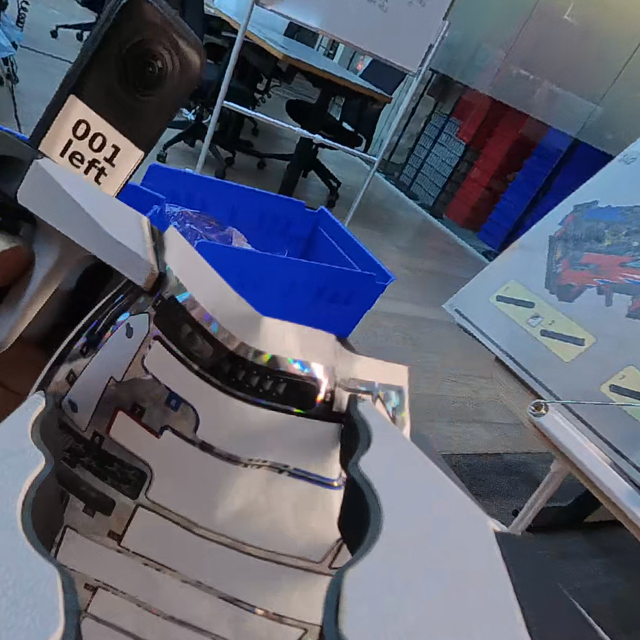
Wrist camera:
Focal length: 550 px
> What's the spatial distance between the spot at pixel (182, 423) and the spot at pixel (182, 129)? Use m. Just the number.
4.03
> Which of the spot at pixel (479, 176) and the spot at pixel (290, 426) is the camera farther from?
spot at pixel (479, 176)
> Does the spot at pixel (230, 269) sit beyond the 0.31 metres mark from the camera? Write 1 for yes and 0 for no.
1
> So is the spot at pixel (235, 123) further from the camera than 3 metres, would you say? Write 1 for yes and 0 for no.
1
> Can you tell if the spot at pixel (182, 129) is more than 5.7 metres away from the camera? Write 1 for yes and 0 for no.
0
> Depth reading at the spot at pixel (182, 423)? Use m. Just the number.
0.13
> Quick one: depth of the spot at pixel (504, 437)? Use m. Just the number.
2.38
